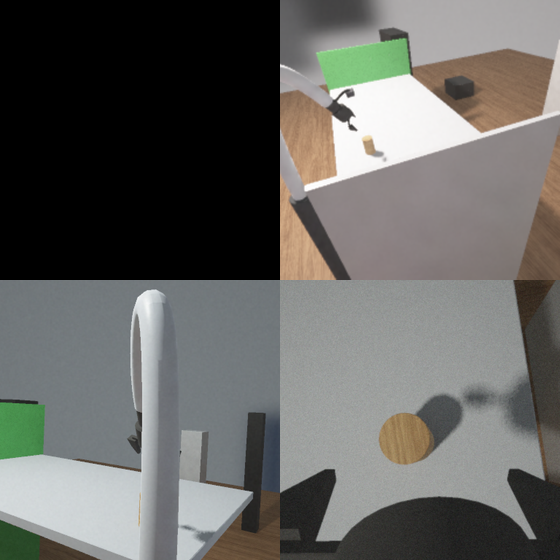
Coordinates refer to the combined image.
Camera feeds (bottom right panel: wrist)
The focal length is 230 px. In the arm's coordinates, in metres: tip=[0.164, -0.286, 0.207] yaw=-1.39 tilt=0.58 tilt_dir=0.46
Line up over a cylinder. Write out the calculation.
Cylinder: at (405, 439)
Where the gripper would land: (436, 462)
Gap right in the image ≈ -0.028 m
Gap up in the image ≈ 0.026 m
Image right, in the arm's axes = (cos(yaw), sin(yaw)) = (cos(-1.39), sin(-1.39)) = (0.180, -0.984)
Image up, in the arm's axes = (-sin(yaw), cos(yaw)) = (0.984, 0.180)
Move = gap right · image right + gap up · image up = -0.028 · (0.180, -0.984) + 0.026 · (0.984, 0.180) = (0.021, 0.032) m
Goal = tip + move = (0.164, -0.286) + (0.021, 0.032) = (0.185, -0.254) m
Distance to move = √(0.021² + 0.032²) = 0.038 m
Already lined up (within 0.02 m)? 0.038 ≥ 0.02, so no
